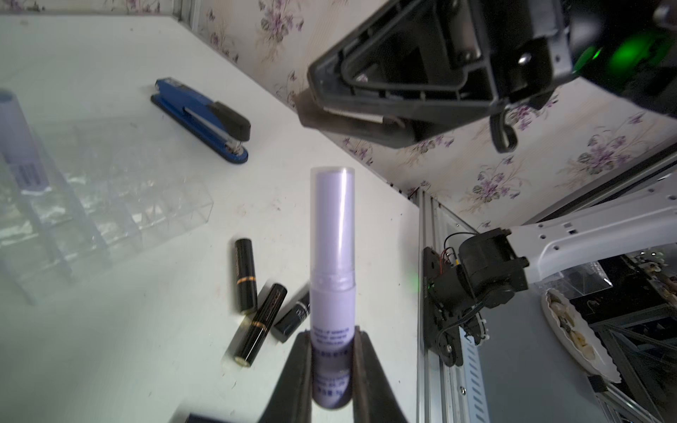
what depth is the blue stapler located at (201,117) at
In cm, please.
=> 34.7 cm from the camera.
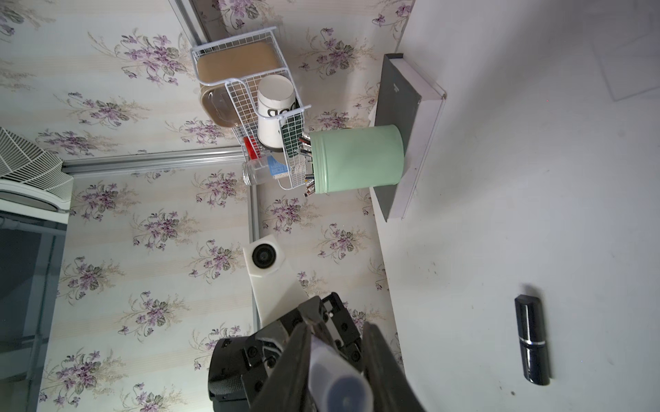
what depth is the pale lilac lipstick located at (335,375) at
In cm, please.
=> 7.2 cm from the camera.
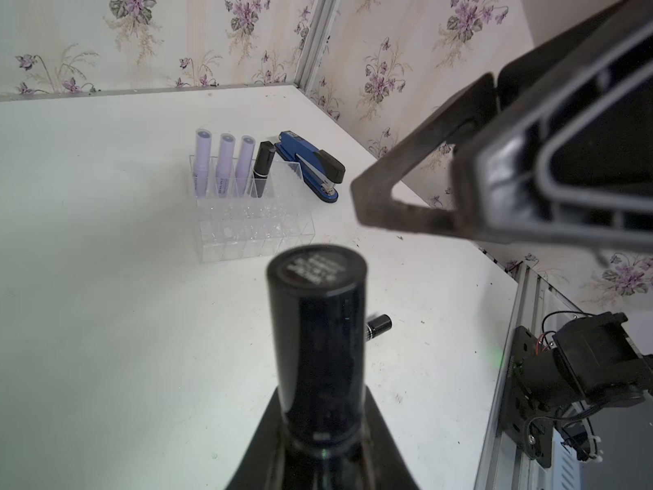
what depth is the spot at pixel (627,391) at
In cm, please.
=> 29.9 cm from the camera.
